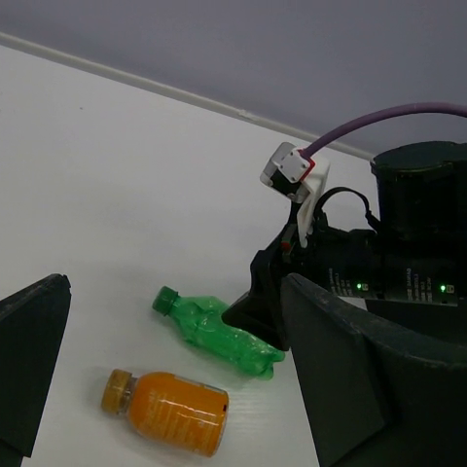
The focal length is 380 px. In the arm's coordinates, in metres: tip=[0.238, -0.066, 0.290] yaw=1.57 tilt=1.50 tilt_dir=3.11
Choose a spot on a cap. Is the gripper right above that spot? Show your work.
Cap: at (117, 384)
Where the gripper would land: (73, 409)
Error right in the image ≈ 0.033 m
Error up in the image ≈ 0.019 m
Image right, in the arm's axes = (cos(yaw), sin(yaw)) = (cos(1.57), sin(1.57)) = (0.001, 1.000)
Image up, in the arm's axes = (-sin(yaw), cos(yaw)) = (-1.000, 0.001)
Move = error right · image right + error up · image up = 0.033 · (0.001, 1.000) + 0.019 · (-1.000, 0.001) = (-0.019, 0.033) m
Target = tip + move = (0.238, -0.066) + (-0.019, 0.033) = (0.219, -0.033) m
Distance to move = √((-0.019)² + 0.033²) = 0.038 m
Lined up (within 0.02 m)? 0.038 ≥ 0.02, so no
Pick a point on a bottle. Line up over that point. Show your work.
Bottle: at (175, 411)
Where the gripper would land: (73, 409)
Error right in the image ≈ 0.083 m
Error up in the image ≈ -0.006 m
Image right, in the arm's axes = (cos(yaw), sin(yaw)) = (cos(1.57), sin(1.57)) = (0.001, 1.000)
Image up, in the arm's axes = (-sin(yaw), cos(yaw)) = (-1.000, 0.001)
Move = error right · image right + error up · image up = 0.083 · (0.001, 1.000) + (-0.006) · (-1.000, 0.001) = (0.006, 0.083) m
Target = tip + move = (0.238, -0.066) + (0.006, 0.083) = (0.244, 0.017) m
Distance to move = √(0.006² + 0.083²) = 0.083 m
Already lined up (within 0.02 m)? 0.083 ≥ 0.02, so no
